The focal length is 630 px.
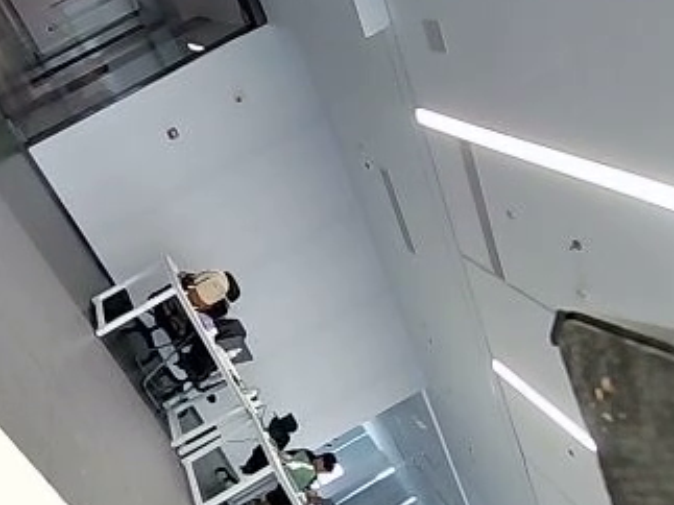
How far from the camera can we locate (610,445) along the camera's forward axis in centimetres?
8.7

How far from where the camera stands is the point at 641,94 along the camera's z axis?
2300 millimetres

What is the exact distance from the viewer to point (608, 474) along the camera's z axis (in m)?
0.089

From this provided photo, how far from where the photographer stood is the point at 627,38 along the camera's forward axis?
2247 millimetres

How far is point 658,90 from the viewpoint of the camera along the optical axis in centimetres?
223.8

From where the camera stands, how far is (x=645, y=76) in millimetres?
2261

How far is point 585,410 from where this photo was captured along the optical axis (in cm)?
9.3

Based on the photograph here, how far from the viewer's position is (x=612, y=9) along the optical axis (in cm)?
224.3
